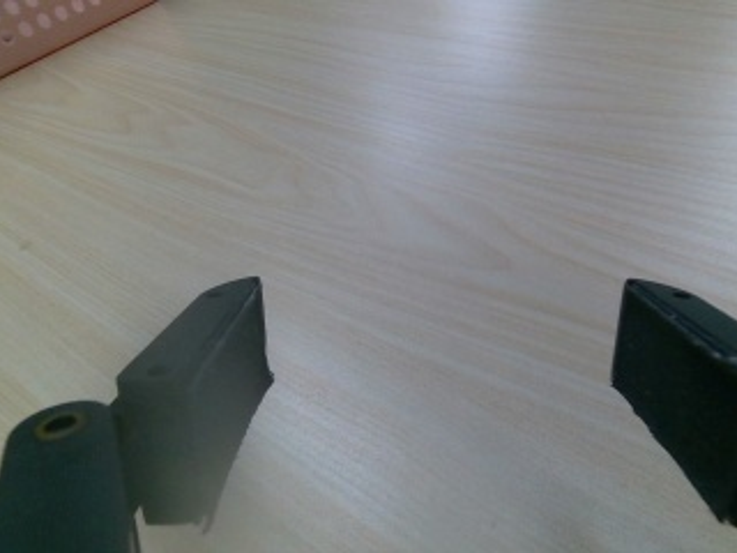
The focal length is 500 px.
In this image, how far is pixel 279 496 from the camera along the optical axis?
0.476ft

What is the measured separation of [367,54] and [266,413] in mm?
250

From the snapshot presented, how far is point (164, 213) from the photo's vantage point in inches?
9.55

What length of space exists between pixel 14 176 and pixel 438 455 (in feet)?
0.926

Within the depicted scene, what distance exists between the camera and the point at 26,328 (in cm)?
20.6

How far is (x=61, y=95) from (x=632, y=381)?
0.395m

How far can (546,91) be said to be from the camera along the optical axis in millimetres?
264

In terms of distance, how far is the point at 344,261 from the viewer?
20.3cm

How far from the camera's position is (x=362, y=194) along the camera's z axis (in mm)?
230

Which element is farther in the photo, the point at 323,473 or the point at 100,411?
the point at 323,473

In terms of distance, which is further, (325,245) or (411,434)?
(325,245)

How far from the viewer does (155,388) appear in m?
0.065

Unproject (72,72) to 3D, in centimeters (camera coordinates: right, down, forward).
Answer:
(-21.6, -14.9, 37.5)

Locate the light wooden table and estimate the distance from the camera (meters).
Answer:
[461, 173], 0.228 meters

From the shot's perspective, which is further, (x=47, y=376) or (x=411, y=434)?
(x=47, y=376)

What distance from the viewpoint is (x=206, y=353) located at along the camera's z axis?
72mm

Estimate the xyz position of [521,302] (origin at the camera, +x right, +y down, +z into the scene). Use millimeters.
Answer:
(55, 9, 176)

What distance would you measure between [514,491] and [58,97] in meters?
0.376
